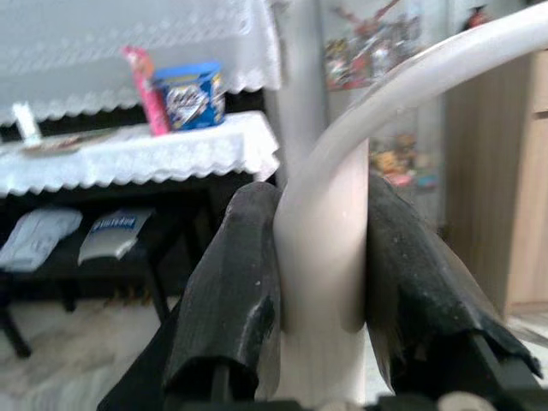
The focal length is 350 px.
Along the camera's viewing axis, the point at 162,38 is 108 cm out.
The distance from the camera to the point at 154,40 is 108 cm.
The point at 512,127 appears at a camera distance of 94 cm.
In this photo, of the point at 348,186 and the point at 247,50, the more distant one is the point at 247,50.
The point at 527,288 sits 104 cm from the camera.
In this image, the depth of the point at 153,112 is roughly 95 cm.
